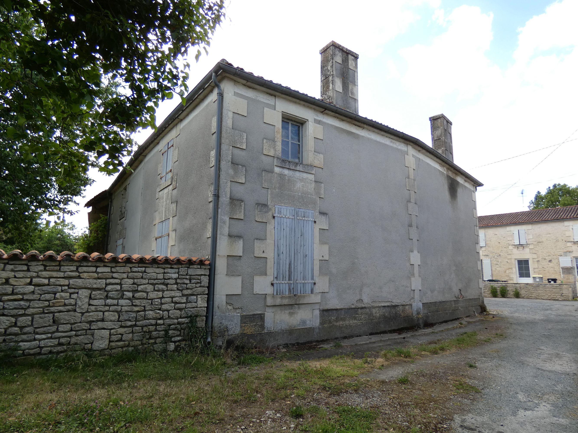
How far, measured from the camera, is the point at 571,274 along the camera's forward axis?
62.7ft

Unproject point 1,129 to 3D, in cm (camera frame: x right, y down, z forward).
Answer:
(-699, -212, 853)

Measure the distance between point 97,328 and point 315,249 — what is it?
13.2ft

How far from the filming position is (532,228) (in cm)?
2188

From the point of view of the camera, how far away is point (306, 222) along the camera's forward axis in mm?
7098

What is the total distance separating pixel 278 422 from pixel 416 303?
6.72 metres

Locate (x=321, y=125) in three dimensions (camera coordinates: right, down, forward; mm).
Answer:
(730, -2023, 7766)

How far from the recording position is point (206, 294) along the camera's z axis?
5750 millimetres

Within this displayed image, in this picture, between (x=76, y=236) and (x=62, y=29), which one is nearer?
(x=62, y=29)

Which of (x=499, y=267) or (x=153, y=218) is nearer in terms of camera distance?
(x=153, y=218)

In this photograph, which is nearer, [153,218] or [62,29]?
[62,29]

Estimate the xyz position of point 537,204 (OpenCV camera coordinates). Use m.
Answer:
(24.06, -1.12, 33.94)

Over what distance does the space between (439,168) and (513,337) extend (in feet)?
18.2

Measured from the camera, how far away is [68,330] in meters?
4.64

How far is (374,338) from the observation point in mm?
7449

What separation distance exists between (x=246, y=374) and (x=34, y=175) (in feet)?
29.5

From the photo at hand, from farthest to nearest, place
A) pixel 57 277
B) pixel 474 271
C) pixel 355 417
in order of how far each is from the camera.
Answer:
pixel 474 271 > pixel 57 277 > pixel 355 417

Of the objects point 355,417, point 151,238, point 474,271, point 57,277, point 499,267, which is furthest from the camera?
point 499,267

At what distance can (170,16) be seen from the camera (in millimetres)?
4090

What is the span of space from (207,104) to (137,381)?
505 cm

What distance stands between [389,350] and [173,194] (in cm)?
556

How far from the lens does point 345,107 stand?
898 cm

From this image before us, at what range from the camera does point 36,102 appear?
3.55 metres
